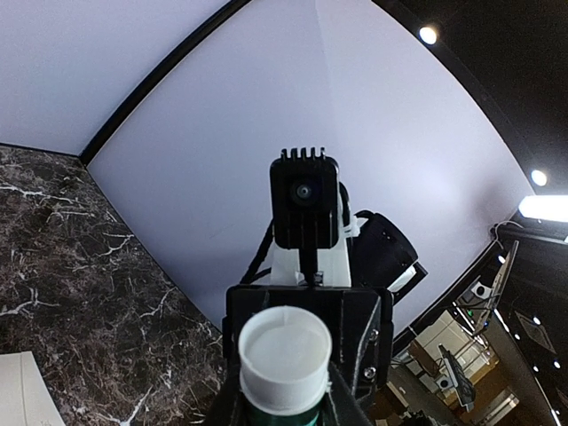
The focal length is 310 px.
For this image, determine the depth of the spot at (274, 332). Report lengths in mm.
About 69 millimetres.
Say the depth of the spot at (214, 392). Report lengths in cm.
About 51.9 centimetres.
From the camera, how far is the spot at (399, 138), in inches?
About 28.6 inches.
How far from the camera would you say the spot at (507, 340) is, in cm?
About 434.9 centimetres.
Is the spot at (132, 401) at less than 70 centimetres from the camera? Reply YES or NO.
YES.
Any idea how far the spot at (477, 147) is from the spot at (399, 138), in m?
About 0.235 metres.
